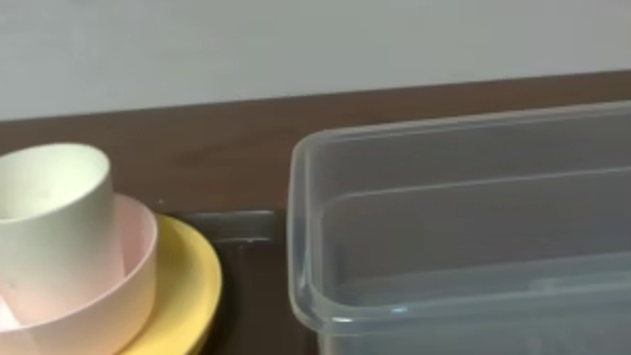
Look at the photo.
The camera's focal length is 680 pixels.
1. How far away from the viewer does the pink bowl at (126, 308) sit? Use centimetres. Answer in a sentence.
In this image, the depth of the pink bowl at (126, 308) is roughly 32.5 centimetres.
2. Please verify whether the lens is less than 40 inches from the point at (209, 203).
Yes
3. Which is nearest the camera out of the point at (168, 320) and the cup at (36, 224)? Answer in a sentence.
Measured from the camera, the closer of the point at (168, 320) and the cup at (36, 224) is the cup at (36, 224).
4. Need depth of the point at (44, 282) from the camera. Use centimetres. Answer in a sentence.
The point at (44, 282) lies at roughly 31.3 centimetres from the camera.
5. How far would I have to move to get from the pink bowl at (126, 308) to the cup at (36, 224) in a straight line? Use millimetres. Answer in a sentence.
Measured in 3D, the distance from the pink bowl at (126, 308) to the cup at (36, 224) is 60 millimetres.
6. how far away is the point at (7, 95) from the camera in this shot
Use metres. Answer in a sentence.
The distance between the lens and the point at (7, 95) is 0.627 metres.
